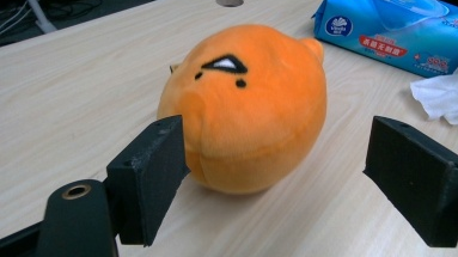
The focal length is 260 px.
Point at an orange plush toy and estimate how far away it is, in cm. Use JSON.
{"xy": [245, 89], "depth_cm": 14.8}
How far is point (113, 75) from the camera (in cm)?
30.6
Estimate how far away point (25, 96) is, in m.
0.275
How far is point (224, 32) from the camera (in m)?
0.183
